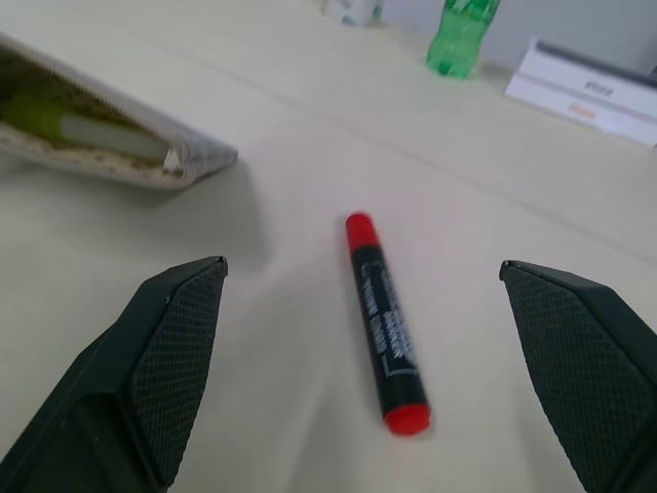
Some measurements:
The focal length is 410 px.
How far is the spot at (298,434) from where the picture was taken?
about 0.144 m
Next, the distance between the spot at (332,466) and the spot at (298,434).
about 0.016 m
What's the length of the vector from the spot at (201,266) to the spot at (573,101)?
about 0.489 m
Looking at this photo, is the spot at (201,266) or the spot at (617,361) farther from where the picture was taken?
the spot at (201,266)
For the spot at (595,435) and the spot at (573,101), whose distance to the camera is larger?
the spot at (573,101)
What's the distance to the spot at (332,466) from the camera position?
about 0.138 m
